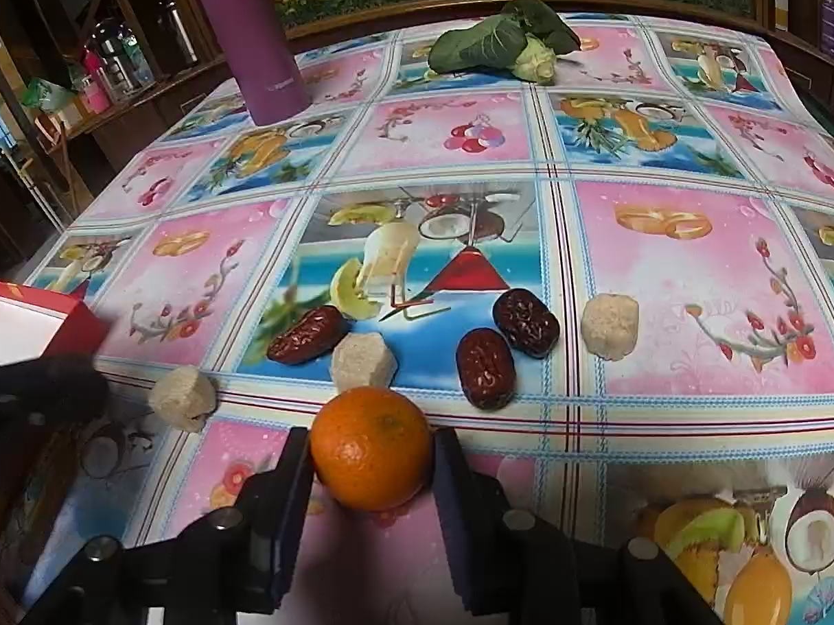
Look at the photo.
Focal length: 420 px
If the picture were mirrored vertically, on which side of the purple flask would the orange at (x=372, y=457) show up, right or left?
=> Right.
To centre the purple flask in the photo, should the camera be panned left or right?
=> Left.
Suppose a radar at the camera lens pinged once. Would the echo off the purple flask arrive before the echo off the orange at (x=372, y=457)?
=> No.
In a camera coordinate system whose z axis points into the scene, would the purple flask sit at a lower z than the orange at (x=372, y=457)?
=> No.
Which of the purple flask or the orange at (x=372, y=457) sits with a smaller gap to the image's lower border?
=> The orange.
